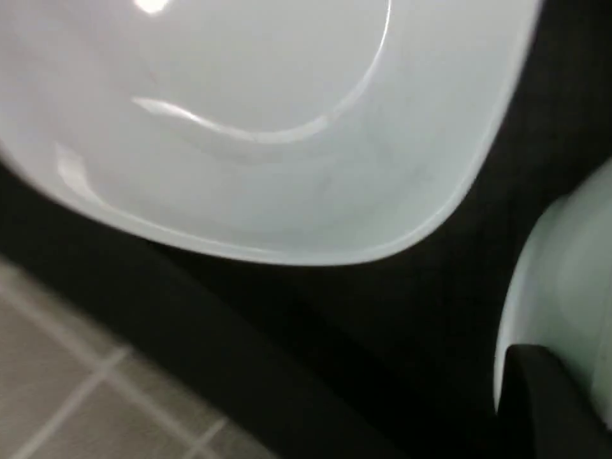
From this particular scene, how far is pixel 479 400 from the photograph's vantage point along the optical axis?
19.1 cm

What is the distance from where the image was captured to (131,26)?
0.145 m

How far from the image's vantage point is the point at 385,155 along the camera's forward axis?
15.3 centimetres

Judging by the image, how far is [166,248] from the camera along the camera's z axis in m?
0.147

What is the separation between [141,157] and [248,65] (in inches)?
1.43

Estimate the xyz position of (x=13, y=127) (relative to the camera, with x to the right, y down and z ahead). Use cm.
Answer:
(-6.2, -2.2, 12.9)

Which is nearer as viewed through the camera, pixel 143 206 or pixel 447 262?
pixel 143 206

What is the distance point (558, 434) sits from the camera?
8.1 cm

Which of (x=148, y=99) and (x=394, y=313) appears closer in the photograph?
(x=148, y=99)

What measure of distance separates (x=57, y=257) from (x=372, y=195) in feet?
0.257

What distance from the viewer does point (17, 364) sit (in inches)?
6.74

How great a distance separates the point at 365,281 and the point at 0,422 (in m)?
0.115

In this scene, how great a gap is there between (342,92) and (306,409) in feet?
0.289

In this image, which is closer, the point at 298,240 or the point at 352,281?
the point at 298,240

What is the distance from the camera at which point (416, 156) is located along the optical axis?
0.490 feet

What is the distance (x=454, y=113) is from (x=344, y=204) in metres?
0.037

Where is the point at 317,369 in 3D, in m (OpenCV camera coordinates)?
(0.003, 0.040, 0.162)

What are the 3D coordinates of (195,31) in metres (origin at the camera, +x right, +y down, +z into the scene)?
(-0.028, -0.050, 0.148)

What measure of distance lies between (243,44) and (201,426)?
115 mm

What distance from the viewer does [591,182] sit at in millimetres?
167

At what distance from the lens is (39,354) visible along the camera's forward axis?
0.171 m
